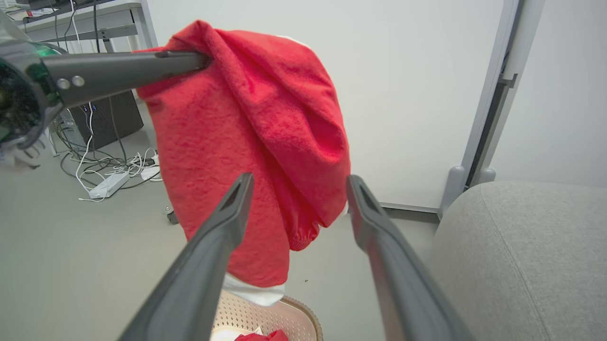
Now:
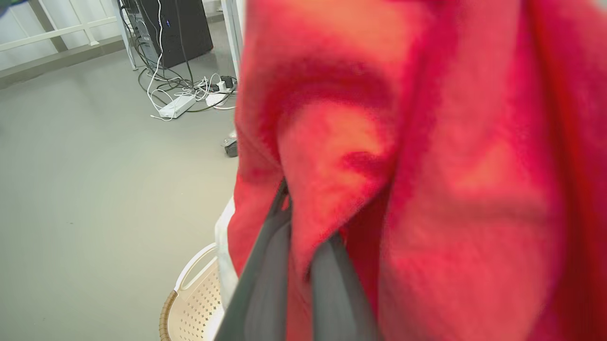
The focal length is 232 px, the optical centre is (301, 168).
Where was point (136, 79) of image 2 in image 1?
[59, 165]
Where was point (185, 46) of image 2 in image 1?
[117, 126]
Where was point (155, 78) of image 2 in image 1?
[82, 161]
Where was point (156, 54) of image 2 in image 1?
[82, 137]
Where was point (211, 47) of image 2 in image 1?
[142, 125]
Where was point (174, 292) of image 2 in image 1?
out of view
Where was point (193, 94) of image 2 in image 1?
[127, 171]
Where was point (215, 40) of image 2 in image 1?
[145, 118]
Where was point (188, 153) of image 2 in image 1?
[127, 229]
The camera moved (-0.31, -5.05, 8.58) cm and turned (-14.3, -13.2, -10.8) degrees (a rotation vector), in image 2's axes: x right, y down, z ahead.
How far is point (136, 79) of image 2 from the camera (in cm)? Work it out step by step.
Same point in image 1: (59, 165)
Lens distortion: too large to triangulate
Estimated depth ≈ 150.9 cm
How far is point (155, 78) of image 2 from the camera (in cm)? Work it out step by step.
Same point in image 1: (82, 161)
Lens distortion: too large to triangulate
Estimated depth ≈ 150.6 cm
